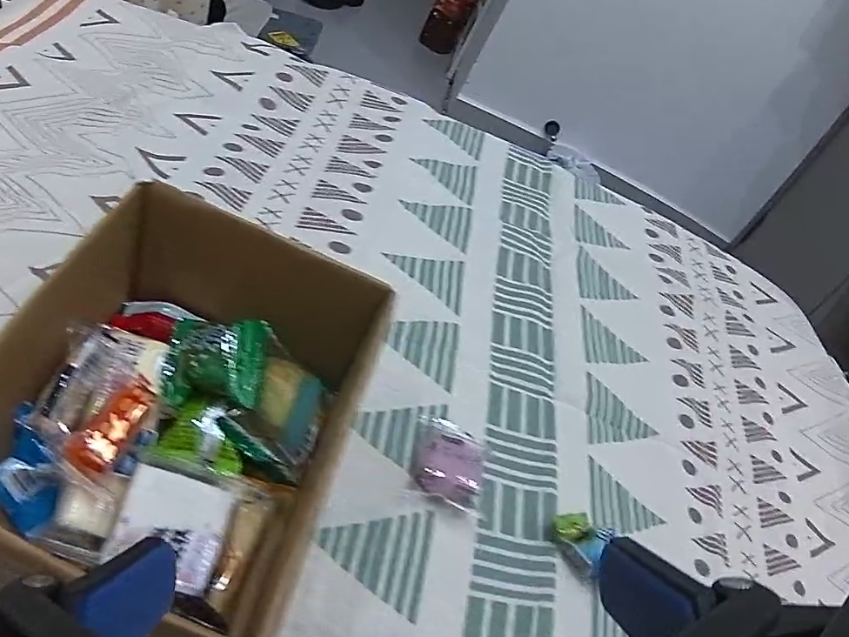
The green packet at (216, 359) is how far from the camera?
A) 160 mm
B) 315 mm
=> B) 315 mm
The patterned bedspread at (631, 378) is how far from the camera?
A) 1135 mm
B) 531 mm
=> B) 531 mm
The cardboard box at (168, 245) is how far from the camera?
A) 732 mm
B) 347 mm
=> B) 347 mm
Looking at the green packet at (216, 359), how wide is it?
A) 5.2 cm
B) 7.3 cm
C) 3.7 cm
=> C) 3.7 cm
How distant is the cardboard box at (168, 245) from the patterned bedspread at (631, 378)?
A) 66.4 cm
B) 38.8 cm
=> B) 38.8 cm
